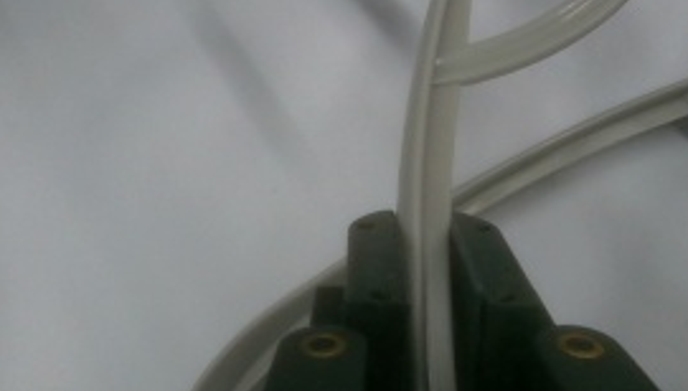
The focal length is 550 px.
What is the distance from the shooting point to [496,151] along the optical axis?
6.82 inches

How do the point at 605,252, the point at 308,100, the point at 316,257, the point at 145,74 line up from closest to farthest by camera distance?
the point at 605,252 < the point at 316,257 < the point at 308,100 < the point at 145,74

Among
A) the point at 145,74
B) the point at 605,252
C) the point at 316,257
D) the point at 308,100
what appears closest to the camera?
the point at 605,252

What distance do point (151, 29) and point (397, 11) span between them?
0.102 meters

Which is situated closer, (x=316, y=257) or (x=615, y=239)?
(x=615, y=239)

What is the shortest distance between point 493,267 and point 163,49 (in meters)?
0.183

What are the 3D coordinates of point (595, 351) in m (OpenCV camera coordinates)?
(0.031, 0.019, 0.066)

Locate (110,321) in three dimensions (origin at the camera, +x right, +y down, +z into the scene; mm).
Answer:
(-80, 43, 191)

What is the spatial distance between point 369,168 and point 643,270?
0.087m

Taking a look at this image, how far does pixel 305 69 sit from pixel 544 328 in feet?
0.495

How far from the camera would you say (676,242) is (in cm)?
15.0

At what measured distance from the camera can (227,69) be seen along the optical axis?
8.35 inches

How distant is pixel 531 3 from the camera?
0.187m

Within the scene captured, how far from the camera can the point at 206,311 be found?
0.182 m

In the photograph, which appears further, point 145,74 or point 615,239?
point 145,74

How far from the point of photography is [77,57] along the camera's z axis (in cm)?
23.5

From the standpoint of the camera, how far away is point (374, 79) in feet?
0.635

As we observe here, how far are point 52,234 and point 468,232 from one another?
0.564 feet

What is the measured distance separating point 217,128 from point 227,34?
0.040 metres

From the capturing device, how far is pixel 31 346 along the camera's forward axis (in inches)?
7.71

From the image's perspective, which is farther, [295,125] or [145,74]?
[145,74]

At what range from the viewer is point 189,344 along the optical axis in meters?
0.180

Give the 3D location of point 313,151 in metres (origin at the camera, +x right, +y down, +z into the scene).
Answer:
(-0.010, -0.015, 0.191)
